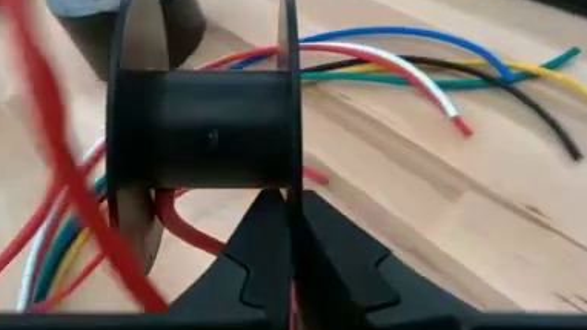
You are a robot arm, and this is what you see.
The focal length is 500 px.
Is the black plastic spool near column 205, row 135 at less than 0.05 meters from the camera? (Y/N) N
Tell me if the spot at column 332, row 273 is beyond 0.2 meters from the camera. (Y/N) N
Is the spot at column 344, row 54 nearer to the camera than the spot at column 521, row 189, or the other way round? spot at column 521, row 189
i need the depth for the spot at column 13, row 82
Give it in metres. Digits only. 0.417
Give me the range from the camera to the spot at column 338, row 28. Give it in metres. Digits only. 0.371
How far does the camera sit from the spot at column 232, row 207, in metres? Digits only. 0.302
